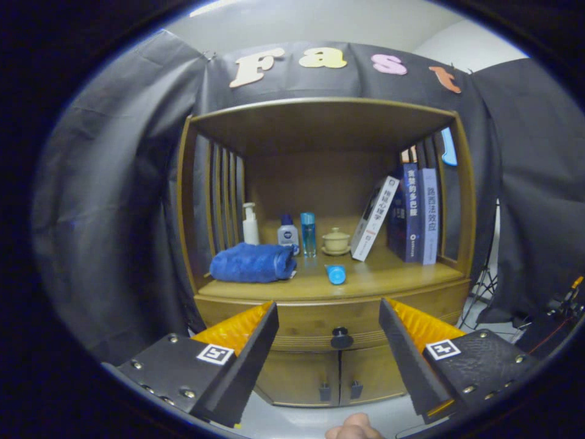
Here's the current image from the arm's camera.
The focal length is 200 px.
Q: Distance of the folded blue towel at (252,263) from the lens in inches? Format: JSON
A: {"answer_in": 14.7}
Q: Depth estimate for the pump bottle at (250,224), please. [inches] Format: JSON
A: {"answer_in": 22.2}
Q: Which would the camera see as farther away: the dark round knob at (342,336) or the lidded cup at (336,241)? Format: JSON
A: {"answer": "lidded cup"}
Q: What margin of depth does the spot at pixel (343,96) have over the countertop at (385,277) in inches? Format: JSON
A: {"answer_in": 14.4}
